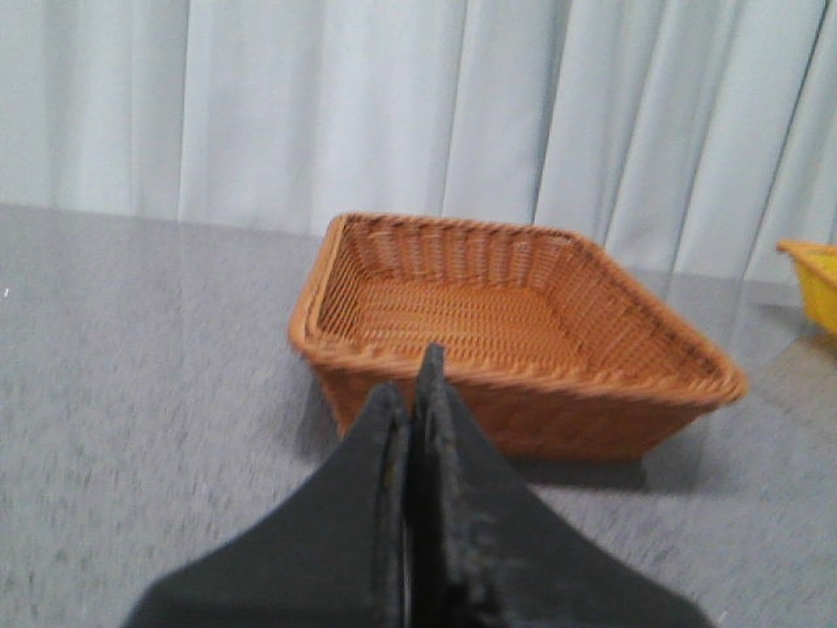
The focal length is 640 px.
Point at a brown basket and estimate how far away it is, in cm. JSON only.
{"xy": [515, 334], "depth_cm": 50.3}
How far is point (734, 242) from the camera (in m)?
0.818
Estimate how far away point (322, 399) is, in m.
0.398
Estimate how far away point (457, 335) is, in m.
0.487
